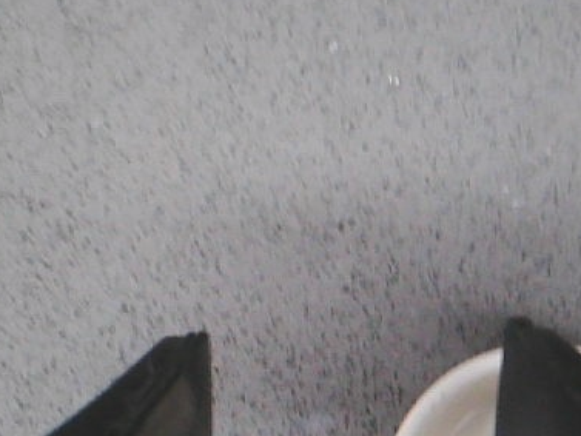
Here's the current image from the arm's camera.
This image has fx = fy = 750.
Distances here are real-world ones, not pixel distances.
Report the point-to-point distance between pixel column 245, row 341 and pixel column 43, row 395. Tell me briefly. Looks like 9.1 cm.
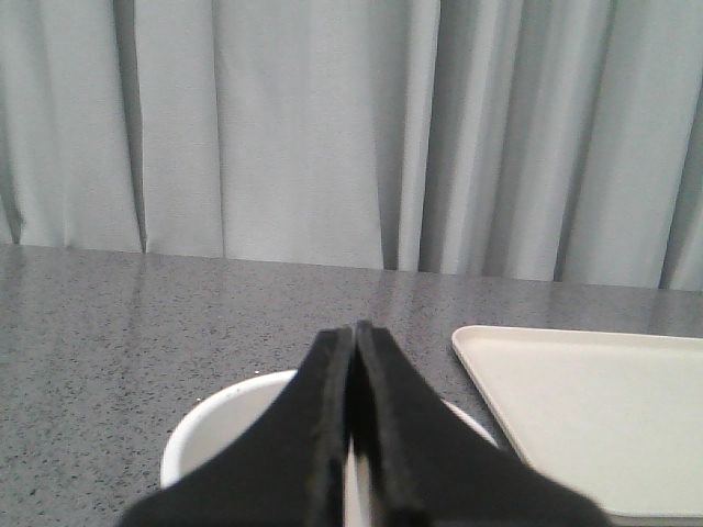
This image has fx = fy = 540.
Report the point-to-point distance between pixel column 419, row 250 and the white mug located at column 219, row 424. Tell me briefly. Looks like 50.8 cm.
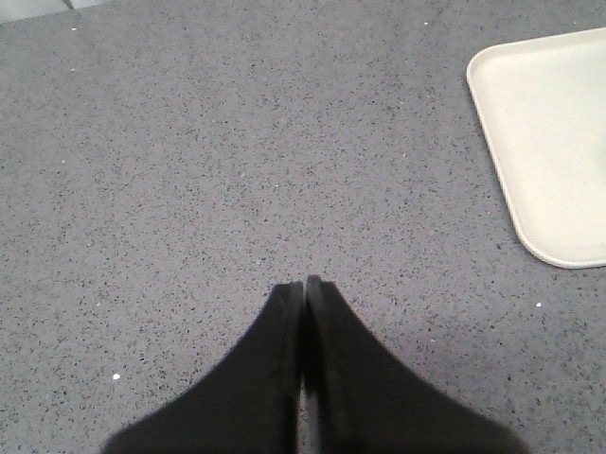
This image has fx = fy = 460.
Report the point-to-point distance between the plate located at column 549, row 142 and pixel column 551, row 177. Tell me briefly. Looks like 3.4 cm.
